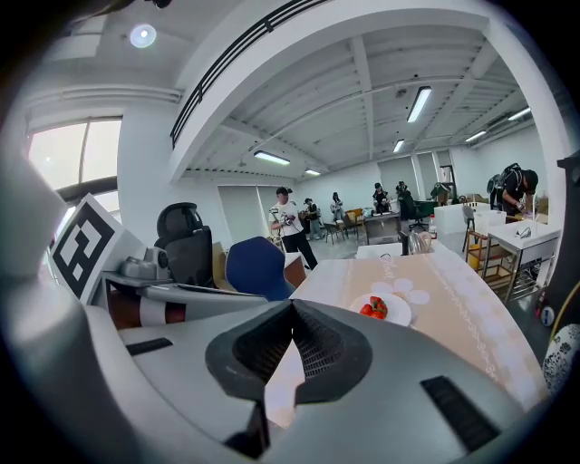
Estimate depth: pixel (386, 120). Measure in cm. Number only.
234.3
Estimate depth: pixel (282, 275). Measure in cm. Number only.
105.2
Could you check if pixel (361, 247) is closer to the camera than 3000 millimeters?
yes
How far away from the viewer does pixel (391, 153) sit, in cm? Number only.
415.6
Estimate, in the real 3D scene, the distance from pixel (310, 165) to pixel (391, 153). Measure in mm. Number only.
3231
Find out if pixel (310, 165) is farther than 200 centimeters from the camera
yes
